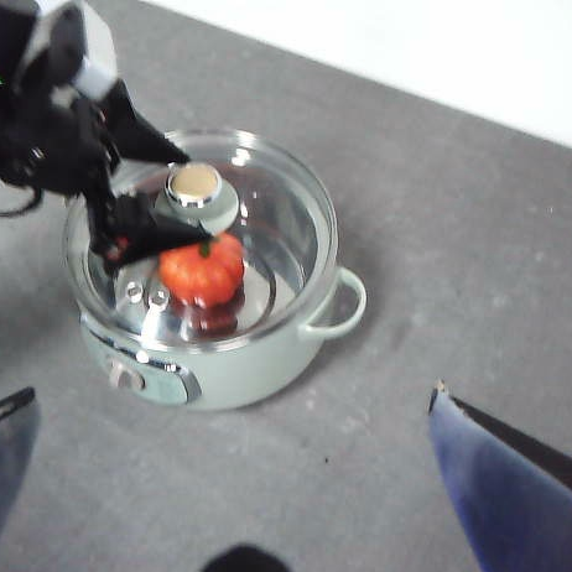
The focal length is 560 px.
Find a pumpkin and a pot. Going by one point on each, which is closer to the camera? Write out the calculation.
Pumpkin: pixel (203, 271), depth ≈ 50.8 cm
Pot: pixel (239, 373), depth ≈ 46.0 cm
Depths: 46.0 < 50.8
Answer: pot
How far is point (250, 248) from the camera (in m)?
0.601
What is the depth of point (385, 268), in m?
0.626
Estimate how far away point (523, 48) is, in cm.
67.1
